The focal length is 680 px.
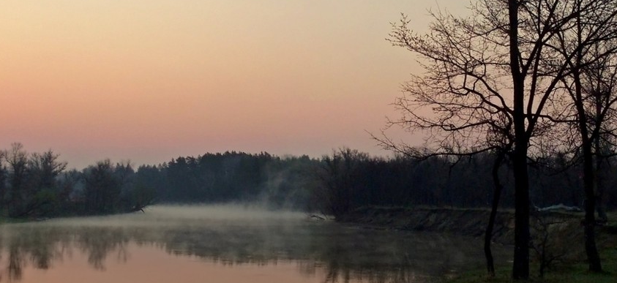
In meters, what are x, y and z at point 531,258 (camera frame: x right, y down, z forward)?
(6.98, 3.68, 21.50)

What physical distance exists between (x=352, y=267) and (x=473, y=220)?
84.6 feet

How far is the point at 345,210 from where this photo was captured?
73.0 meters

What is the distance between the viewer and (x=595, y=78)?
1435 cm

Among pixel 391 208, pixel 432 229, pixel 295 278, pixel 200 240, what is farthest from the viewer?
pixel 391 208

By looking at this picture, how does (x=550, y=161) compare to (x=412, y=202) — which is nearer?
(x=550, y=161)

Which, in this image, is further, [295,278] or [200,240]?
[200,240]

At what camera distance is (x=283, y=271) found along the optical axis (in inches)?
1010

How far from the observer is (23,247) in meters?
36.4

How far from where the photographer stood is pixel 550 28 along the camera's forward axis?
12470mm

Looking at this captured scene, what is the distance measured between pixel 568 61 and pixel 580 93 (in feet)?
7.12

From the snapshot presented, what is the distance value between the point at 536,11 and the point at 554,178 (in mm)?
39403

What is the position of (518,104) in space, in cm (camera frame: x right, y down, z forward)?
(384, -68, 1248)

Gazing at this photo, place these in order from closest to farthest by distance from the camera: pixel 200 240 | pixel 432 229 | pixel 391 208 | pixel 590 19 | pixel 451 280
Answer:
1. pixel 590 19
2. pixel 451 280
3. pixel 200 240
4. pixel 432 229
5. pixel 391 208

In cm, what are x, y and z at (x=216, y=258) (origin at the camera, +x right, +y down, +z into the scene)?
(-418, 531, 3059)

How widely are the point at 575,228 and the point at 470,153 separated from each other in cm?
1974

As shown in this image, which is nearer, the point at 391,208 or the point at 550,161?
the point at 550,161

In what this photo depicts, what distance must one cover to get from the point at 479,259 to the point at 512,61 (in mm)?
19074

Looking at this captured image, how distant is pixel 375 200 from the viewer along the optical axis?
2906 inches

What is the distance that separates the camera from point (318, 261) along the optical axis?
1161 inches

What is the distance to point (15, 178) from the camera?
75.7 meters

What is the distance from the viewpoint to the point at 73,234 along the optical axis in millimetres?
47614

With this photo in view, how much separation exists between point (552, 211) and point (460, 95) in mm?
27989
